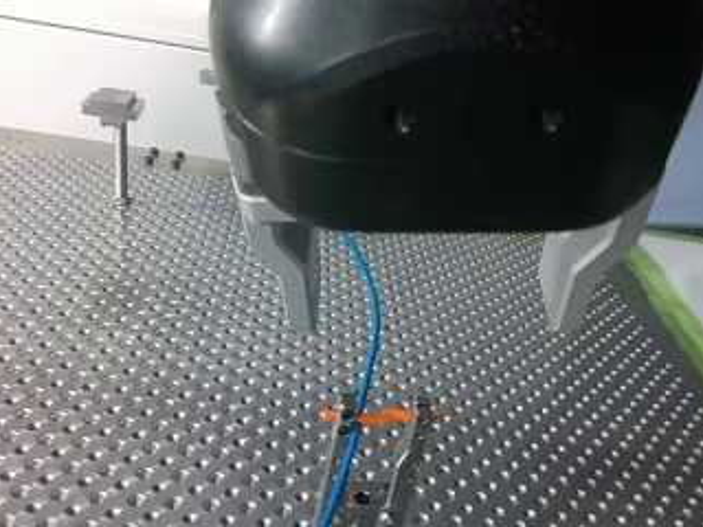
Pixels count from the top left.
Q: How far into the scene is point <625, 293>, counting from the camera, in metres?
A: Roughly 0.694 metres.
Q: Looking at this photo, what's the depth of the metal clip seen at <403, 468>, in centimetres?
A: Roughly 22.3 centimetres.
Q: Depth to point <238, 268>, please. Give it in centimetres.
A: Roughly 61.1 centimetres.
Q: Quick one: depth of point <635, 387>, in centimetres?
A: Roughly 54.1 centimetres.
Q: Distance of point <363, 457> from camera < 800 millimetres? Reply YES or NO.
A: YES.
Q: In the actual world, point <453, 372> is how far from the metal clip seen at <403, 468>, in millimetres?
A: Roughly 303 millimetres.
